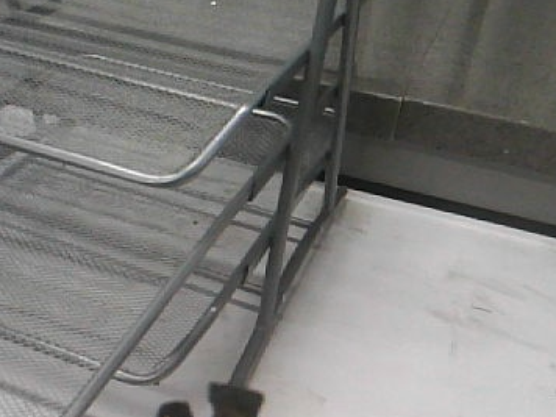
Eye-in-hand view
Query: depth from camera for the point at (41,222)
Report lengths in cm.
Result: About 55.8 cm
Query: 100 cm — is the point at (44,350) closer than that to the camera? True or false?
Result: True
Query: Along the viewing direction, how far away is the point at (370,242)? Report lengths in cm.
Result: About 60.6 cm
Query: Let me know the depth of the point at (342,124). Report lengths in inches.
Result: About 21.7 in
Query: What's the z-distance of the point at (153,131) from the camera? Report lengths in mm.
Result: About 388 mm
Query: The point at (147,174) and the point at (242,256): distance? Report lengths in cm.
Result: About 15.0 cm
